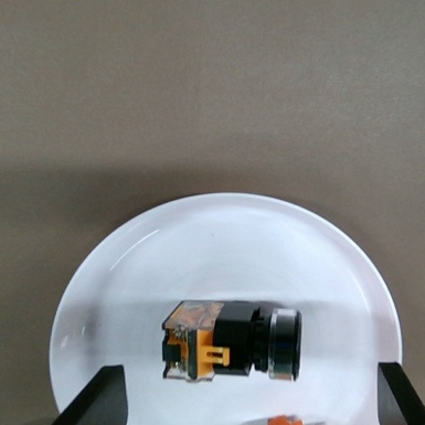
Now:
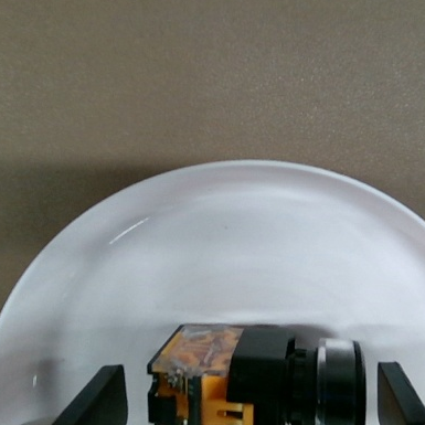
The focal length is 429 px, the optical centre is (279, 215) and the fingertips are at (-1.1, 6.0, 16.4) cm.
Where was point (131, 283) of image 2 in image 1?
[149, 271]
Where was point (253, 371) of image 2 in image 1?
[229, 328]
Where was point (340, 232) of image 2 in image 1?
[291, 238]
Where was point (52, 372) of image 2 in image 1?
[95, 332]
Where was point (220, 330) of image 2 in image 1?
[208, 304]
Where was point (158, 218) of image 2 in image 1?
[166, 229]
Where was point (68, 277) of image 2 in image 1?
[106, 268]
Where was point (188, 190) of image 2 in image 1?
[186, 210]
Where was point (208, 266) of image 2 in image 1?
[201, 260]
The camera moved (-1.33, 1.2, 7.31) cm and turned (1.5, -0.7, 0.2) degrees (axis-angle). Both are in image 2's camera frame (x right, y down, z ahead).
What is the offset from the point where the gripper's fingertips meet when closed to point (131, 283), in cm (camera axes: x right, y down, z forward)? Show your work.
Same point in image 1: (149, 271)
Lens distortion: small
With the camera's turn undone = (149, 271) rotated by (-1.5, 0.7, -0.2) degrees = (154, 283)
Parallax in x = 154 - 131 = 23 px
Pixels from centre = 154 - 279 = -125 px
Depth = (focal length * move right - pixels from centre * move ahead) / parallax = (429 * (-1.33) - (-125) * 7.31) / 23 = (-570.57 - (-913.75)) / 23 = 343.18 / 23 = 14.9 cm
Right of the camera = (x - centre x) * depth / focal length = (131 - 279) * 14.9 / 429 = -5.1 cm
Down from the camera = (y - centre y) * depth / focal length = (283 - 215) * 14.9 / 429 = 2.4 cm
Offset = (right, down, depth) - fingertips = (-5.1, 2.4, 14.9) - (-1.1, 6.0, 16.4) = (-4.0, -3.6, -1.5) cm
Is that point where the fingertips would close? no
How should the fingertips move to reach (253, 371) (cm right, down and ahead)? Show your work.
Same point in image 1: (229, 328)
Lens distortion: small
With the camera's turn undone = (229, 328) rotated by (-1.5, 0.7, -0.2) degrees = (234, 340)
Parallax in y = 340 - 371 = -31 px
Pixels from centre = 340 - 215 = 125 px
Depth = (focal length * move down - pixels from centre * move ahead) / parallax = (429 * 1.2 - 125 * 7.31) / (-31) = (514.8 - 913.75) / (-31) = -398.95 / (-31) = 12.9 cm
Right of the camera = (x - centre x) * depth / focal length = (253 - 279) * 12.9 / 429 = -0.8 cm
Down from the camera = (y - centre y) * depth / focal length = (371 - 215) * 12.9 / 429 = 4.7 cm
Offset = (right, down, depth) - fingertips = (-0.8, 4.7, 12.9) - (-1.1, 6.0, 16.4) = (0.3, -1.3, -3.5) cm
Is that point where the fingertips would close? maybe
